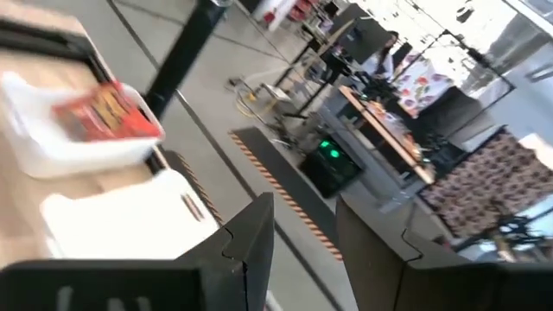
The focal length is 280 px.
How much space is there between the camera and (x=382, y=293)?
0.068 m

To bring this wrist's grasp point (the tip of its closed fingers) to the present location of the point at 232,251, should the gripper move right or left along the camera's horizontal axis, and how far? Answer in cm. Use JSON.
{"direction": "left", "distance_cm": 2.1}

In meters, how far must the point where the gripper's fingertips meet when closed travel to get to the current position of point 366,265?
0.037

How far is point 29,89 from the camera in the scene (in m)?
0.418

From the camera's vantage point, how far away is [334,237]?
7.974 ft

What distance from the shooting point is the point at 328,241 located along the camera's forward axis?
2.325m

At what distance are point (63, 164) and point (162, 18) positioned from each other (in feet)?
11.924

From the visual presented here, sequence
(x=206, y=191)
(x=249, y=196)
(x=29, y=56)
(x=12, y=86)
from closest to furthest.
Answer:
(x=12, y=86) < (x=29, y=56) < (x=206, y=191) < (x=249, y=196)

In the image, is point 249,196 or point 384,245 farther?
point 249,196

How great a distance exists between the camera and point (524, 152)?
4097 millimetres

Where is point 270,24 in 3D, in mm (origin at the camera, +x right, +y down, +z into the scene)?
(-203, -2734, 5713)

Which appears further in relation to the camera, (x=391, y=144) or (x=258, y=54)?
(x=258, y=54)

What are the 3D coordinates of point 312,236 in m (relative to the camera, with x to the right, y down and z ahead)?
(0.258, 0.627, 2.219)

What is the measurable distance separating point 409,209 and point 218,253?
484.3cm

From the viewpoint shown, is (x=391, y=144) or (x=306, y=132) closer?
(x=391, y=144)

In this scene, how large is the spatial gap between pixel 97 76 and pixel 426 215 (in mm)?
5171

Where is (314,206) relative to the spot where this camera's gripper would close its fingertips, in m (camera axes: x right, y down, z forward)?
(0.305, 0.428, 2.464)

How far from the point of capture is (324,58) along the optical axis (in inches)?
121.84

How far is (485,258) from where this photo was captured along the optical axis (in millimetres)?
2633

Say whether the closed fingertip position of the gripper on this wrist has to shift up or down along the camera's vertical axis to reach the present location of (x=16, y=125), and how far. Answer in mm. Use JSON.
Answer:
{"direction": "up", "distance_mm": 61}

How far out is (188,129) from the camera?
218.9 centimetres

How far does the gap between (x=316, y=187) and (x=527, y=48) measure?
2906 millimetres

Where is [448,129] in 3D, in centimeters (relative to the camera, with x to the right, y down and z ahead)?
(203.0, -34.3, 334.5)

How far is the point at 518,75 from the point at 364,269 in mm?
4538

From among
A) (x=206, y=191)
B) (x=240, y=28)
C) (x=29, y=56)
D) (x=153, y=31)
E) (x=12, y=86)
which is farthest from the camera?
(x=240, y=28)

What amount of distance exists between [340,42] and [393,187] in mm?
1661

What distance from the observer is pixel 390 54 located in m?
3.221
